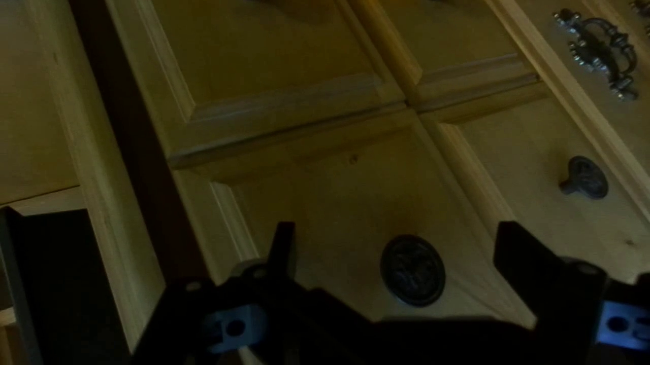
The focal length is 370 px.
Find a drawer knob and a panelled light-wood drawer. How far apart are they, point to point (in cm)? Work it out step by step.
Drawer knob: pixel (585, 181), depth ≈ 23.5 cm
Panelled light-wood drawer: pixel (509, 136), depth ≈ 25.3 cm
Difference across the image ≈ 5.0 cm
Depth difference = 25.3 − 23.5 = 1.8 cm
Total distance = √(difference across the image² + depth difference²) = √(5.0² + 1.8²) = 5.3 cm
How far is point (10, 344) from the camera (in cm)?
40.7
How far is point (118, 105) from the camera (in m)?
0.174
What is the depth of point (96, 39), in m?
0.187
